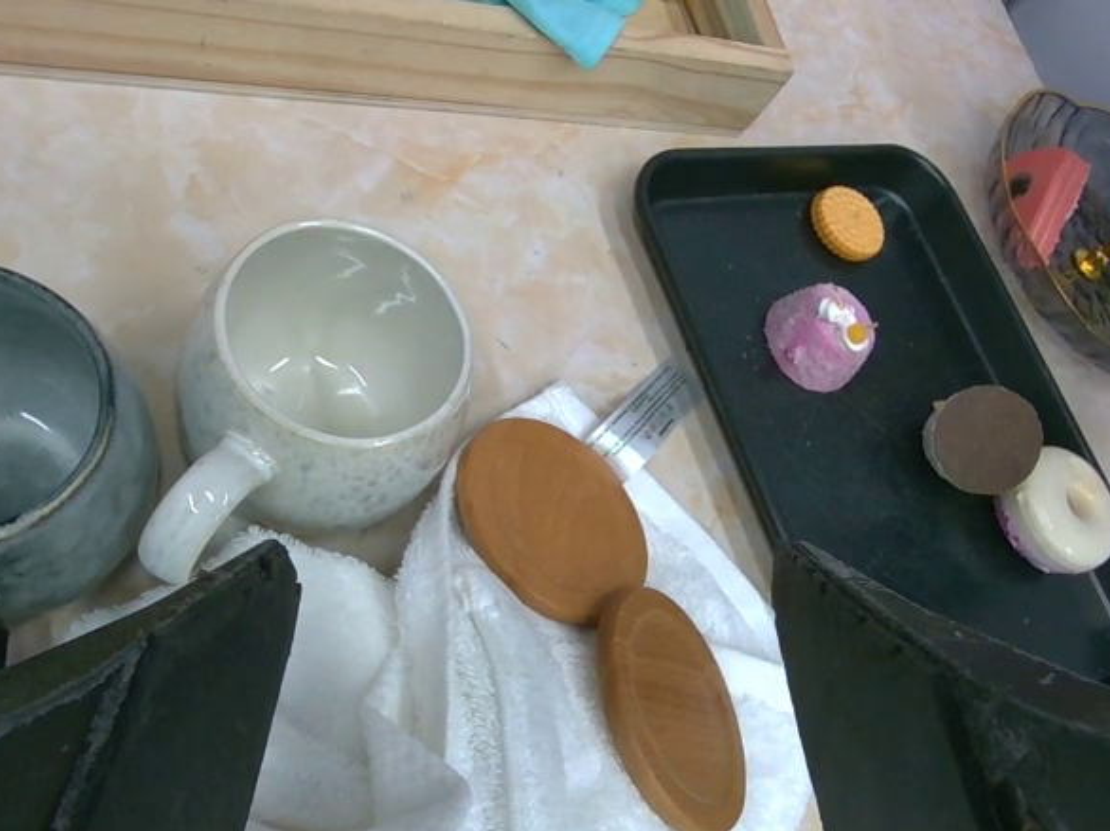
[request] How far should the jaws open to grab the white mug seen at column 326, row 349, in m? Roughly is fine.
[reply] Roughly 0.09 metres
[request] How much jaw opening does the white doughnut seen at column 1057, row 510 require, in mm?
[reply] Roughly 60 millimetres
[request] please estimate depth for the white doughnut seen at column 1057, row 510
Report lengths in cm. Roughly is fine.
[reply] Roughly 42 centimetres
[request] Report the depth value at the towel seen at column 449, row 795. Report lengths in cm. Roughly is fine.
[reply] Roughly 20 centimetres
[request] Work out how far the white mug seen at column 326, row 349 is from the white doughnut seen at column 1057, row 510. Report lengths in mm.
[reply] Roughly 377 millimetres
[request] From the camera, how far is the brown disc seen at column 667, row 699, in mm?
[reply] Roughly 287 millimetres
